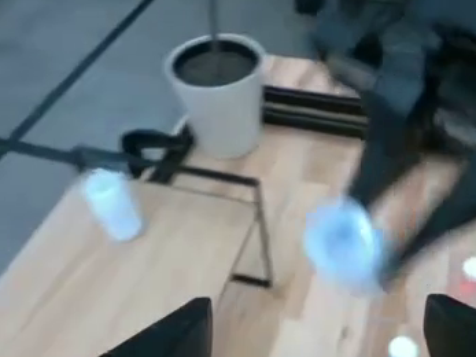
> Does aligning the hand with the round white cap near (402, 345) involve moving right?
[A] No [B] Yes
[B]
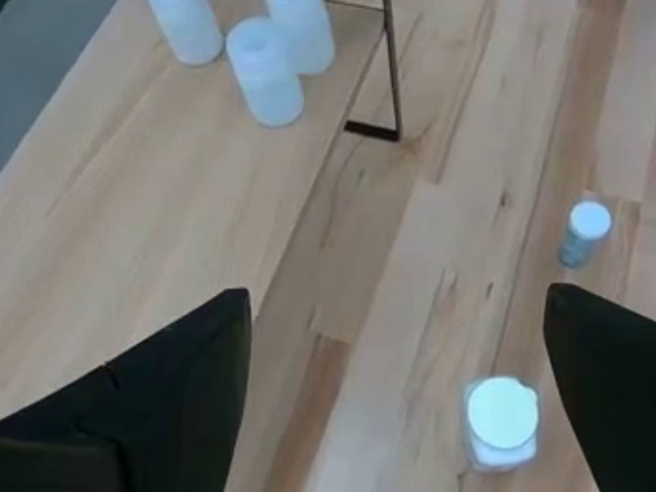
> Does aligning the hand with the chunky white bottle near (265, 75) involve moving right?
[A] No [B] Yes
[A]
